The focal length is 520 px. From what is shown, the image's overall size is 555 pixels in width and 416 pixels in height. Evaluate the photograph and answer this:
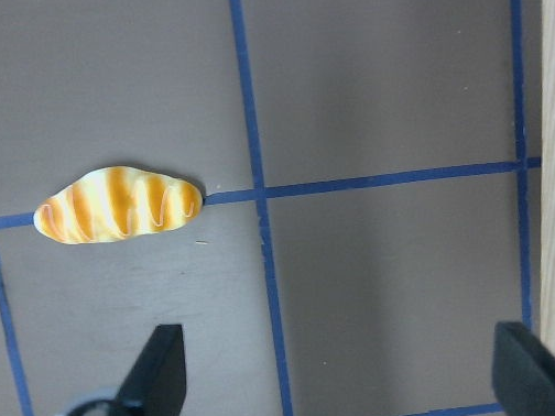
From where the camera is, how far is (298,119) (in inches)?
17.54

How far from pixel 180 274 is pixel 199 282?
1.9 cm

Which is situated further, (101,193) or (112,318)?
(112,318)

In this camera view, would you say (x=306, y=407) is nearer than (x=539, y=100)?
No

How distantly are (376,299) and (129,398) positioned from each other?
1.277 feet

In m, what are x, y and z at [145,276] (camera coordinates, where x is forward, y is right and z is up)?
(0.467, -0.117, -0.062)

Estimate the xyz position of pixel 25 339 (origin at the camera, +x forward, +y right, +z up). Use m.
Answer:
(0.475, -0.227, -0.119)

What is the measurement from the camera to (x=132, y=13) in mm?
427

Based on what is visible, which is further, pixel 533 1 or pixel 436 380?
pixel 436 380

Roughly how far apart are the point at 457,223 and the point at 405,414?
0.194m

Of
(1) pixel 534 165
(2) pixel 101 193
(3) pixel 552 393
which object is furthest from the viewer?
(1) pixel 534 165

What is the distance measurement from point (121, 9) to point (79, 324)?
276 mm

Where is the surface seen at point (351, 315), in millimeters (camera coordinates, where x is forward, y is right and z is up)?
(478, 69, -100)

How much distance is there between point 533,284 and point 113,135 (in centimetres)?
40.4

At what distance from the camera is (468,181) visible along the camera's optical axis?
458 mm

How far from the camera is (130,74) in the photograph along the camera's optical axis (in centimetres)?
43.6

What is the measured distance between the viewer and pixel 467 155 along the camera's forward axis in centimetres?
45.4

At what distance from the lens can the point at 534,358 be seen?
0.118 meters

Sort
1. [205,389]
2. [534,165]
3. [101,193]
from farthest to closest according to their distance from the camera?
[205,389] > [534,165] > [101,193]

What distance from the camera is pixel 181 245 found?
18.22 inches

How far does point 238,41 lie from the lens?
0.433 meters

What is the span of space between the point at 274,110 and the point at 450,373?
0.988ft

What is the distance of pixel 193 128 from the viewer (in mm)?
445
